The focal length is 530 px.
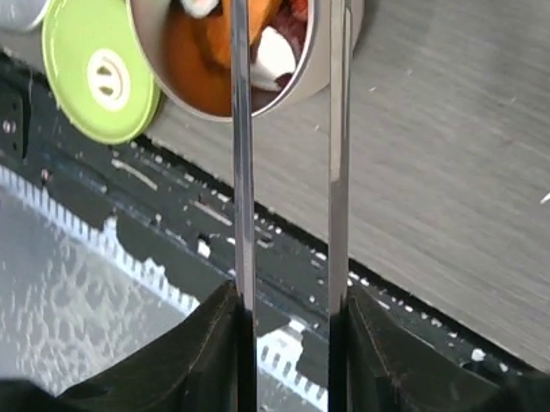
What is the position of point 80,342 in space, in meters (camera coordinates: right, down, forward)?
(-0.205, 0.144, 0.564)

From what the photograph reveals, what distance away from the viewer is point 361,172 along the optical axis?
32.3cm

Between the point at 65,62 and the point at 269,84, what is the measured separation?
189 mm

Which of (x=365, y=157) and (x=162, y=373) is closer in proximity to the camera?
(x=162, y=373)

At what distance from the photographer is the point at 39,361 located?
0.628 meters

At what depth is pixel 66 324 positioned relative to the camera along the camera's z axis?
0.567m

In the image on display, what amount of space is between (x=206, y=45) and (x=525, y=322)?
9.92 inches

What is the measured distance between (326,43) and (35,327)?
50.6 centimetres

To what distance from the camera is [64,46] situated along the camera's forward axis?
1.347 feet

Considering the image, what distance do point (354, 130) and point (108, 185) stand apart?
235 millimetres

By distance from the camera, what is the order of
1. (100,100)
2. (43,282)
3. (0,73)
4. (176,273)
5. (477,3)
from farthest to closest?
1. (43,282)
2. (0,73)
3. (176,273)
4. (100,100)
5. (477,3)

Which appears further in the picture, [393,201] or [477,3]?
[393,201]

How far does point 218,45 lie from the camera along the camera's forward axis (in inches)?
12.77

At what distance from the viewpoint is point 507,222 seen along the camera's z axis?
0.934ft

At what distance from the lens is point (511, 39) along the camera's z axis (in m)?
0.255

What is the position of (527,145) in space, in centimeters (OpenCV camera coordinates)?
(13.0, -3.1, 26.7)

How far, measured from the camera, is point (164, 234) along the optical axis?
43.8 centimetres

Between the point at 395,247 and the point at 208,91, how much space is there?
148 millimetres

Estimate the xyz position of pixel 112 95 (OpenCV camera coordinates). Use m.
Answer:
(-0.119, -0.082, 0.400)

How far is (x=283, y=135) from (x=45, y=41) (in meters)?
0.208

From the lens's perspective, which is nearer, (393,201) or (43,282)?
(393,201)

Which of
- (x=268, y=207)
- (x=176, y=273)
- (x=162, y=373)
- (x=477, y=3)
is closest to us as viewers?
(x=162, y=373)

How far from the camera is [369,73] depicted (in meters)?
0.301
